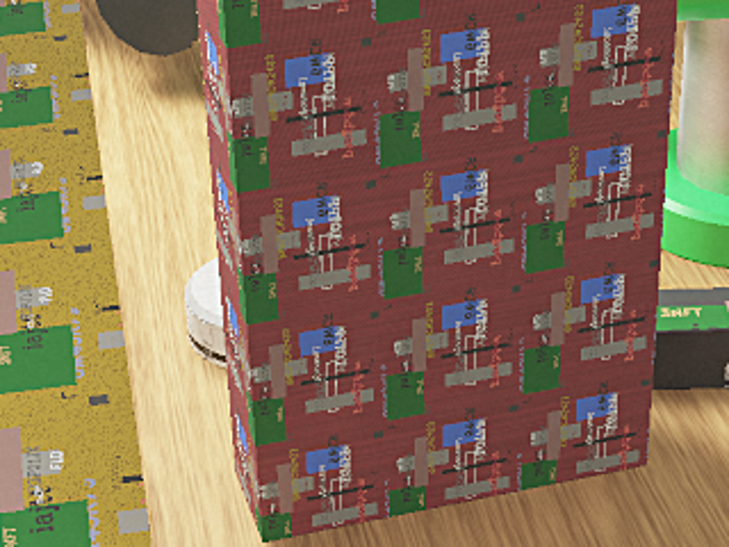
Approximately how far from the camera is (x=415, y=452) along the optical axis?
2.798ft

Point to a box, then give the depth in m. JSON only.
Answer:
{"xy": [438, 160], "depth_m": 0.774}

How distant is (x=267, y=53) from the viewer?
28.52 inches

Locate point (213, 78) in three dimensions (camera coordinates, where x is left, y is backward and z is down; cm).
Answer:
(6.5, -76.1, -8.3)

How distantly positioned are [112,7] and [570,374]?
0.52 m

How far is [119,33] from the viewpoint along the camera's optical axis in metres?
1.24

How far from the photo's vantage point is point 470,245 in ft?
2.63

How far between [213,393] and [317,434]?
14.4 centimetres

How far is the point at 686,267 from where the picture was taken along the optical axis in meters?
1.06

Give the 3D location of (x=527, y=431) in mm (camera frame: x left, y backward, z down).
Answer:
(-78, -866, 76)

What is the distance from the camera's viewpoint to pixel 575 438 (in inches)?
34.53

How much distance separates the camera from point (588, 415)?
34.34 inches

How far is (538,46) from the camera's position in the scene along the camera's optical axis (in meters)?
0.76
